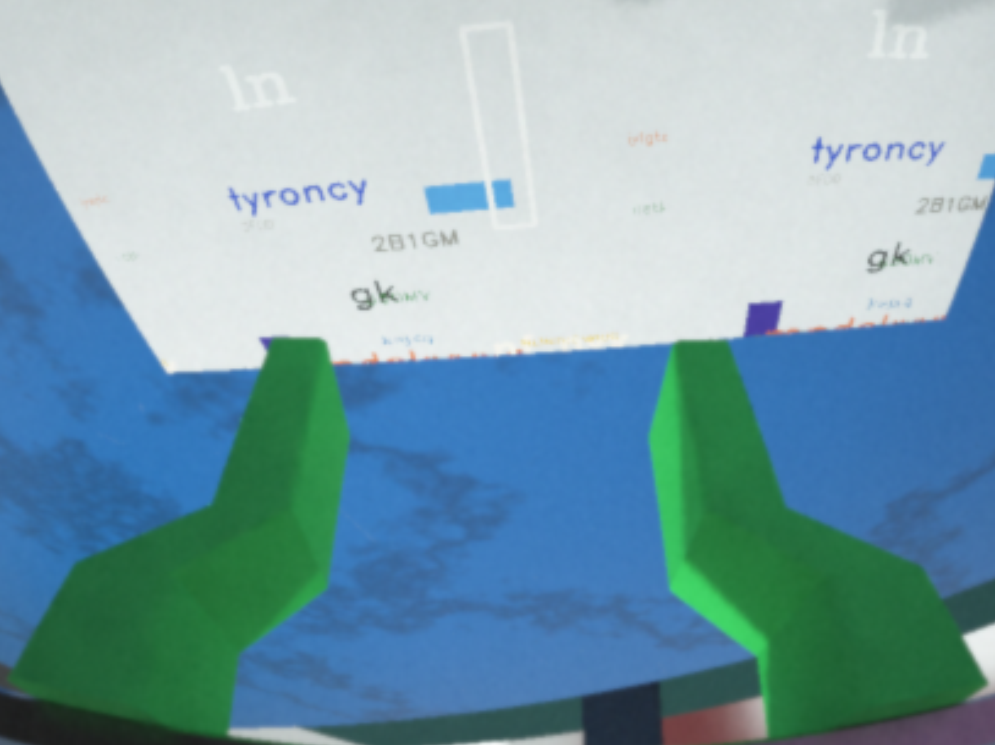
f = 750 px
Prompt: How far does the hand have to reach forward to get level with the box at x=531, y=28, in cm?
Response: Close to 7.2 cm.

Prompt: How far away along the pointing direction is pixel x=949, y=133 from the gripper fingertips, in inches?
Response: 2.8 in from the fingertips.

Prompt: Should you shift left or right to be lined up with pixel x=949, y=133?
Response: Right, judging by the image.

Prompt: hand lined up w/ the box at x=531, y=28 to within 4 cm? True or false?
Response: true

